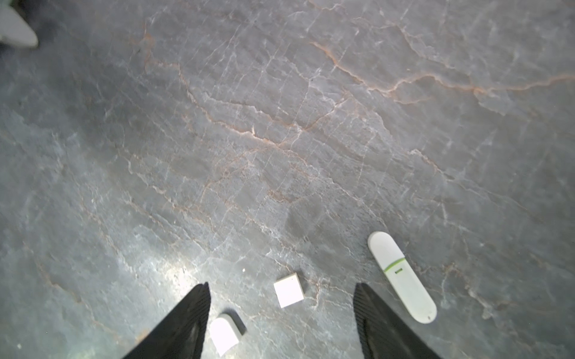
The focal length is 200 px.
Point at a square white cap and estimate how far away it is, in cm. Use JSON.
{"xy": [288, 290], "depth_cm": 14.4}
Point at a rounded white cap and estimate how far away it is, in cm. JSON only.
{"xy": [223, 335], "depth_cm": 14.5}
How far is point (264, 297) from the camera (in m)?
0.152
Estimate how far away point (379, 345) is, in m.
0.076
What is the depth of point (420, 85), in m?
0.163
